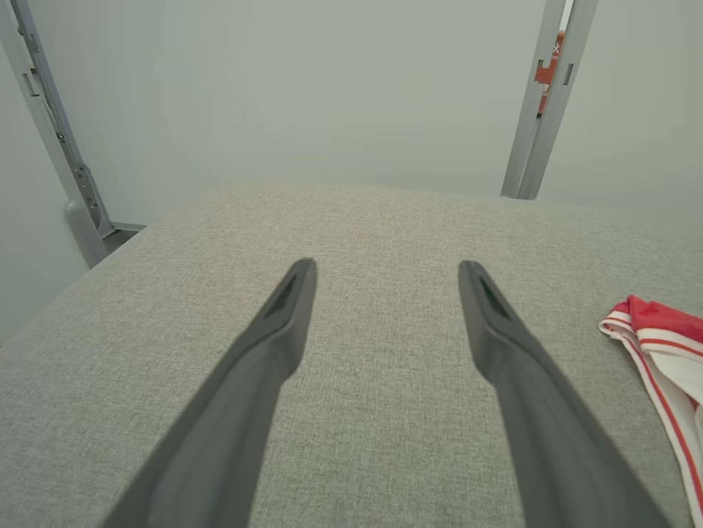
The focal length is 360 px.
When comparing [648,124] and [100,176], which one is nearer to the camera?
[648,124]

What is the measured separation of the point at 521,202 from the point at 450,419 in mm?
322

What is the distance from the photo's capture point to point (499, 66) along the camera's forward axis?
608 millimetres

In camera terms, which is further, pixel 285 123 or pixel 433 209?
pixel 285 123

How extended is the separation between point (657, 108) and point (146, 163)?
1.08 metres

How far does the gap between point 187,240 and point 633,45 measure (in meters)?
0.75

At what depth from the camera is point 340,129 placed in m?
0.73

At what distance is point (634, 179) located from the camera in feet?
2.19

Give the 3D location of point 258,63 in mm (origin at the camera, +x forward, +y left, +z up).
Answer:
(687, 179, 389)

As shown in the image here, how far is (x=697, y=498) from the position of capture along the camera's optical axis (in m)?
0.16

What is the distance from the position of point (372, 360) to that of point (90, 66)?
906 millimetres

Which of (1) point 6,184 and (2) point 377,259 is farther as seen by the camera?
(1) point 6,184

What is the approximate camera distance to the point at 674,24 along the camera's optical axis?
514 millimetres

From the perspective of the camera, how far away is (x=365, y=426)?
0.648 ft

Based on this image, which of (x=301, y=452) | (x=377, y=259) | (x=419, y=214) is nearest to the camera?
(x=301, y=452)

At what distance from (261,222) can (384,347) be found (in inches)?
8.27

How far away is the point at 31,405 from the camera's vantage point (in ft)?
0.71

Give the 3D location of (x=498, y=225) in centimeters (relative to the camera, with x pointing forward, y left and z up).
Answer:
(36.6, -15.6, 4.1)

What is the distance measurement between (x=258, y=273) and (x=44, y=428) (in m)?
0.16

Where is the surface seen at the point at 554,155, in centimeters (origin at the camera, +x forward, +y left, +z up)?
(67.5, -40.8, 21.8)

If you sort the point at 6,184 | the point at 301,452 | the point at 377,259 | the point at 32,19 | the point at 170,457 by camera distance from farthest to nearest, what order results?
the point at 32,19 > the point at 6,184 > the point at 377,259 > the point at 301,452 > the point at 170,457

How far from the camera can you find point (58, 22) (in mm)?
708

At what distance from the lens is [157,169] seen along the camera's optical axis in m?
0.87
